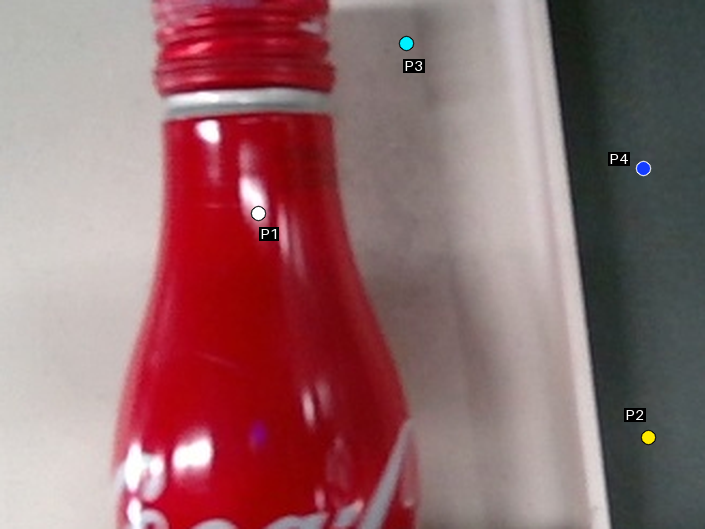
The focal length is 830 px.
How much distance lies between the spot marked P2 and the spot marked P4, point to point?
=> 5.3cm
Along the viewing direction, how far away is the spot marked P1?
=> 13.1cm
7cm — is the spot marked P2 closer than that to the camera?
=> no
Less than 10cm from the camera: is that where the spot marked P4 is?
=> no
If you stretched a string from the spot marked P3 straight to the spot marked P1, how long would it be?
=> 5.6cm
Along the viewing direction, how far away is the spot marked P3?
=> 16.6cm
